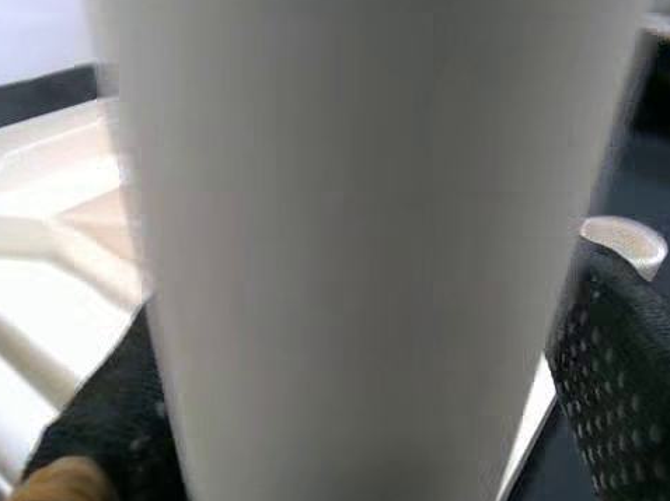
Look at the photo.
<question>Looking at this photo, what's the depth of the surface at 473,500 in millimeters?</question>
<answer>About 61 mm.</answer>
<question>How far off is the surface at 655,367 from whoever took this picture in millimeters?</question>
<answer>About 61 mm.</answer>
<question>The surface at 655,367 from the surface at 188,53, distance in millimeters?</question>
<answer>About 57 mm.</answer>
<question>Which one is farther, camera-wise: the surface at 69,242 or the surface at 136,372?</question>
<answer>The surface at 69,242.</answer>
<question>does the camera sit more than 34 mm from the surface at 345,298</question>
<answer>Yes.</answer>
<question>The surface at 188,53 is less than 82 mm from camera, true?</question>
<answer>Yes.</answer>
<question>How much distance lies between the surface at 69,242 and the surface at 473,500, point to point in millimeters?</question>
<answer>About 389 mm.</answer>
